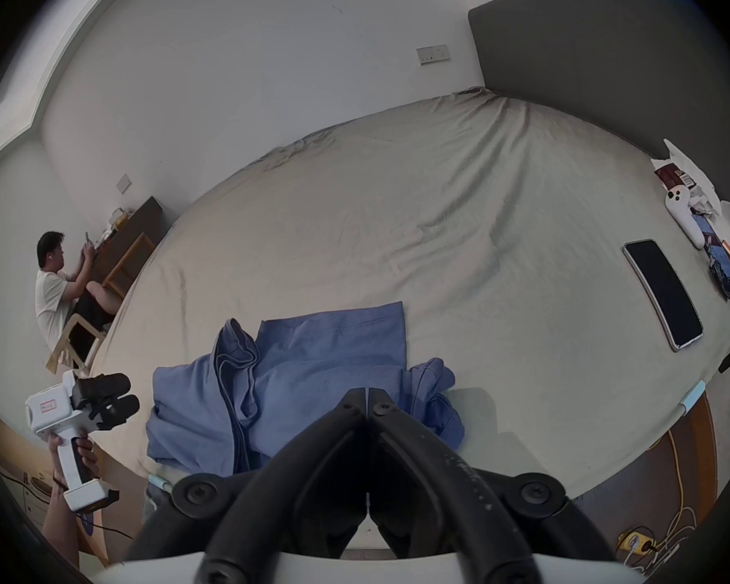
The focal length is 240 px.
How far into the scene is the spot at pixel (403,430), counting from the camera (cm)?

6.9cm

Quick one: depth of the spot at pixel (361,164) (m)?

0.579m

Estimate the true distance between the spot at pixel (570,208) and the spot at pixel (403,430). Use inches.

15.5in

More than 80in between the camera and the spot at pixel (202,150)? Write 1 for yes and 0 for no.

0

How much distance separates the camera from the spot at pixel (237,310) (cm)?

36.3cm

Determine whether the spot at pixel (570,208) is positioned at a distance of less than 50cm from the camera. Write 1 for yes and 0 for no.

1

